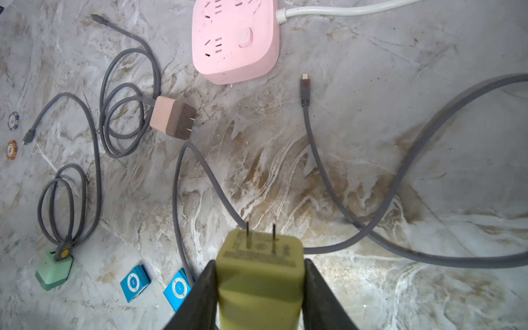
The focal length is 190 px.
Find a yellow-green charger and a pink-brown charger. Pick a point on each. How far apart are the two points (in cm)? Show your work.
Yellow-green charger: pixel (259, 285), depth ≈ 7.7 cm
Pink-brown charger: pixel (171, 116), depth ≈ 21.8 cm
Offset in the image plane ≈ 14.4 cm
Depth offset = 21.8 - 7.7 = 14.1 cm
Straight-line distance = √(offset in the image plane² + depth offset²) = √(14.4² + 14.1²) = 20.2 cm
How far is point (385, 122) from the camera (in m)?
0.17
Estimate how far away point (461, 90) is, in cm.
15.0
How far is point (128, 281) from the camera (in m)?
0.25
